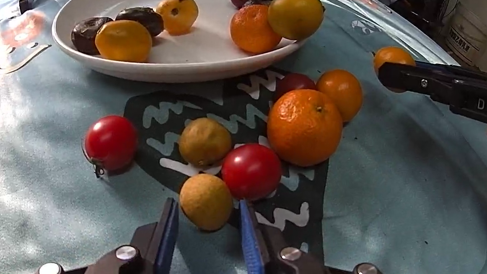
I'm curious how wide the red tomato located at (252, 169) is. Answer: 3.0 cm
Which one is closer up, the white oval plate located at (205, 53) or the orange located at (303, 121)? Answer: The orange
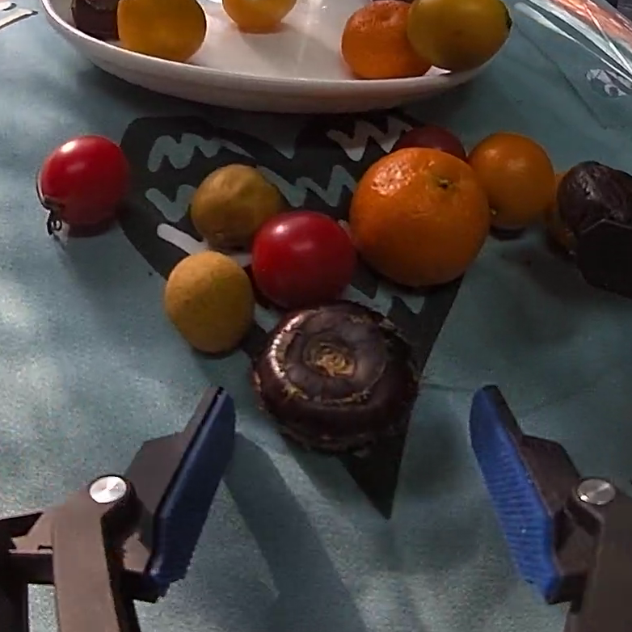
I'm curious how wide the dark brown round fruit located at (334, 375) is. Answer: 4.1 cm
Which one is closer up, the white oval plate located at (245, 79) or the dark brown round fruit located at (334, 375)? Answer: The dark brown round fruit
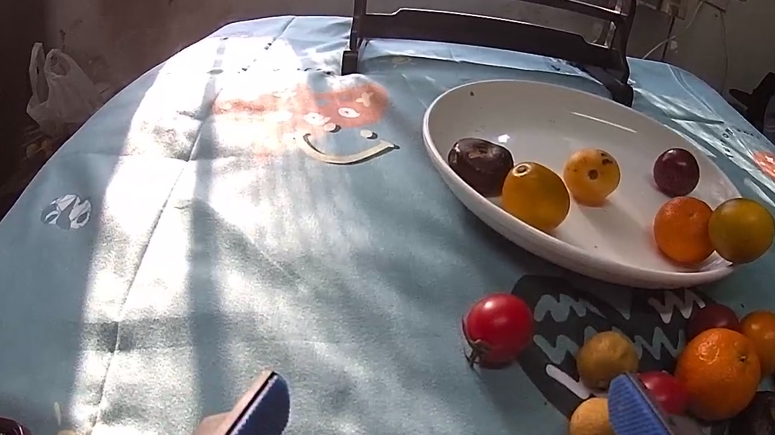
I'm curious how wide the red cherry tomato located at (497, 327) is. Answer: 3.0 cm
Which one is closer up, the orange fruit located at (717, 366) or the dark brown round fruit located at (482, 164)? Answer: The orange fruit
